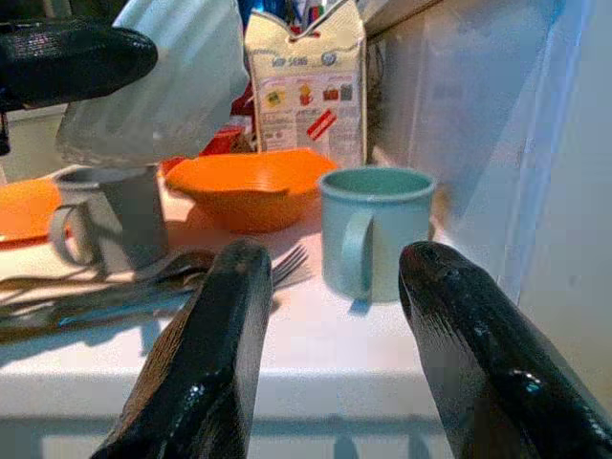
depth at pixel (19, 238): 38 cm
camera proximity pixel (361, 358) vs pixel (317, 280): pixel (361, 358)
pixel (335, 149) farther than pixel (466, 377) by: 44 cm
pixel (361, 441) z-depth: 24 cm
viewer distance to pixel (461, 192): 27 cm
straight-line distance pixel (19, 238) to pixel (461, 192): 41 cm
